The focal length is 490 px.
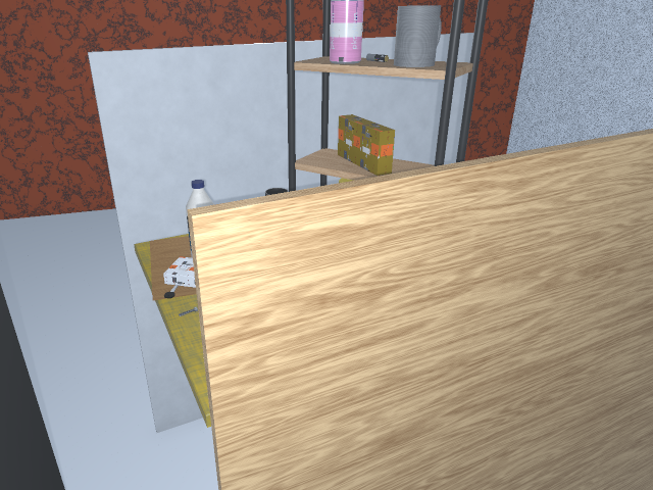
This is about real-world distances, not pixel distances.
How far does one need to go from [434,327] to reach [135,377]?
1810 mm

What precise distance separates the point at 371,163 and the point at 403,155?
911 mm

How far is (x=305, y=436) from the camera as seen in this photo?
73.4 cm

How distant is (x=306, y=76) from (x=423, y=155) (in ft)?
2.047

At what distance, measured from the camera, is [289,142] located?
1127 mm

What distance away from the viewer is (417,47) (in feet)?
3.095

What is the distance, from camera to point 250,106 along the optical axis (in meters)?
1.565

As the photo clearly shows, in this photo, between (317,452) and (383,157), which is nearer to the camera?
(317,452)

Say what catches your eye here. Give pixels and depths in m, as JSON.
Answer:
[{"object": "box", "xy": [366, 144], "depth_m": 1.082}, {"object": "mug", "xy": [417, 36], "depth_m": 0.935}]

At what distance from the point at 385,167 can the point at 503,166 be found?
1.270 ft

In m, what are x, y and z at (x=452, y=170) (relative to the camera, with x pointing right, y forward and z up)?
(0.164, 0.663, 0.097)

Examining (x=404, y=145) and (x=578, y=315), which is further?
(x=404, y=145)

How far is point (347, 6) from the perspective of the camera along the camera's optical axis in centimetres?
97.0

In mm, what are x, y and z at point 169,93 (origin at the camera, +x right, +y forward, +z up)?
(-465, 1426, 450)

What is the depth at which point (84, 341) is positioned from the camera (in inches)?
94.41

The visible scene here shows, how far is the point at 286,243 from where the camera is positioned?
57.9 centimetres

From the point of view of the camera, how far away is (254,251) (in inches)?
22.12

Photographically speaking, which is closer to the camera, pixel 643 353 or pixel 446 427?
pixel 446 427
